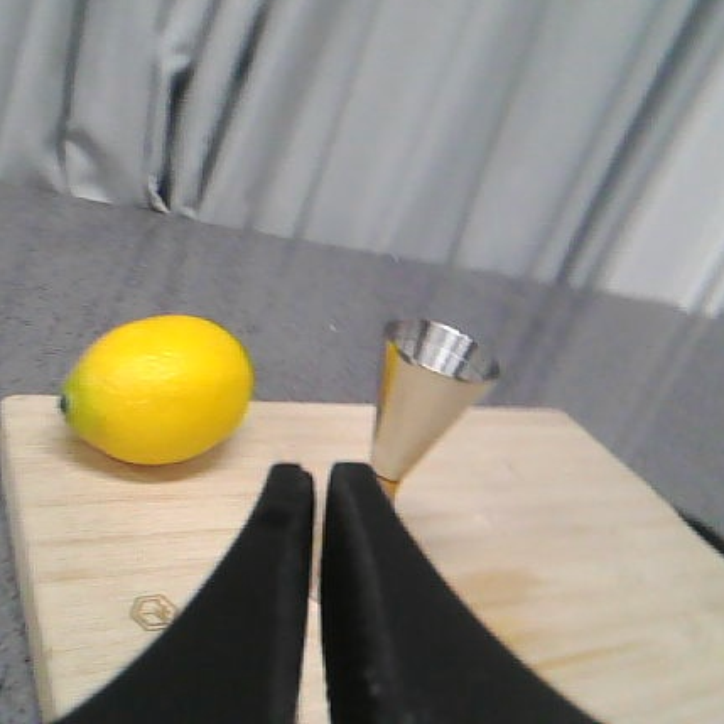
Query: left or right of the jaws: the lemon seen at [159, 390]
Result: Easy: left.
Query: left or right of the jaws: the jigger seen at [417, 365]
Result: Easy: right.
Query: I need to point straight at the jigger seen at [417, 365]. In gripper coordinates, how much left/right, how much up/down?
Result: It's 3.6 cm right and 5.9 cm down in the gripper's frame.
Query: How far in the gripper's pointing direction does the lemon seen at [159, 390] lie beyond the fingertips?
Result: About 21.4 cm.
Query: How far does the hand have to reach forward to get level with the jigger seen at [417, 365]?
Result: Something like 17.0 cm.
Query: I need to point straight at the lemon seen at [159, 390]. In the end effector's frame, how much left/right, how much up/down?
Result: To line the gripper up with the lemon seen at [159, 390] in its own frame, it should move 6.5 cm left and 9.2 cm down.
